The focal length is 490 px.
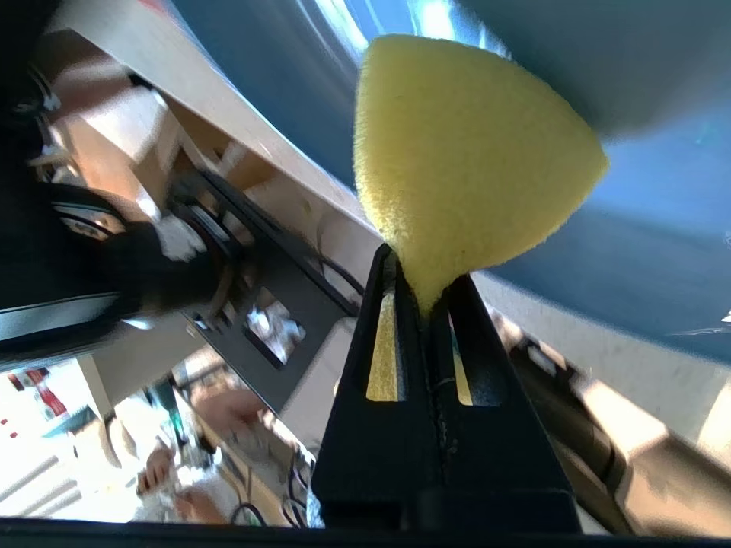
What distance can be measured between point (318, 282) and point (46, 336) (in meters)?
0.189

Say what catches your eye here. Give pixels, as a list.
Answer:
- sponge (466, 152)

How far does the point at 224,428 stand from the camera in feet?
5.599

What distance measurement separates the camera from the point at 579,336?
23.2 cm

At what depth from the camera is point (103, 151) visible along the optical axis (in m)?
2.154

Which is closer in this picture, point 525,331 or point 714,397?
point 714,397

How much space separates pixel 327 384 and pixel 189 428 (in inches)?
62.20

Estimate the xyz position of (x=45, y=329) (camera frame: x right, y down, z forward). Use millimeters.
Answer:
(-206, 36, 315)

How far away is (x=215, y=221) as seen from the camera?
1.380ft

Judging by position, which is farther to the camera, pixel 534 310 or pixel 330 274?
pixel 330 274

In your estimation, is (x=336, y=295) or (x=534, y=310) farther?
(x=336, y=295)

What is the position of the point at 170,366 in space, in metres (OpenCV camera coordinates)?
(-0.633, 0.302, 1.601)

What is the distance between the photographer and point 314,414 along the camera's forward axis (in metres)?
0.418

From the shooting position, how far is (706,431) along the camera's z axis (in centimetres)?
21.0

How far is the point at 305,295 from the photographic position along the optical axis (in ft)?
1.313

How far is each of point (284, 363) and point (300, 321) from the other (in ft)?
0.154

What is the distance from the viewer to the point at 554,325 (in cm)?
23.8

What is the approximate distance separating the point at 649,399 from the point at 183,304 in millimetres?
339
